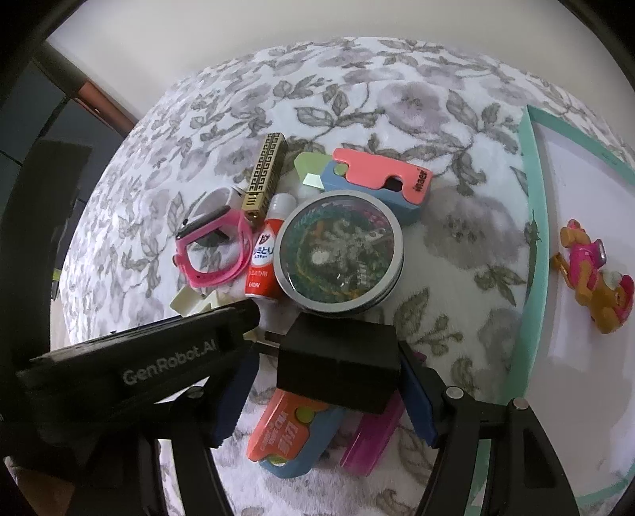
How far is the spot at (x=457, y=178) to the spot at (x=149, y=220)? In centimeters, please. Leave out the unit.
32
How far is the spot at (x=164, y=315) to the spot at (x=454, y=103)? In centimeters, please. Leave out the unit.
33
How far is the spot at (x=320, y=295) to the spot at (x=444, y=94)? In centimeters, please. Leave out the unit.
22
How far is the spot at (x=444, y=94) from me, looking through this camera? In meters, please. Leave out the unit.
0.16
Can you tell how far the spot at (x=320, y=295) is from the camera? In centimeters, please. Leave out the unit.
12
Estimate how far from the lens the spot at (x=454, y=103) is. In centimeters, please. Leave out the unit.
16
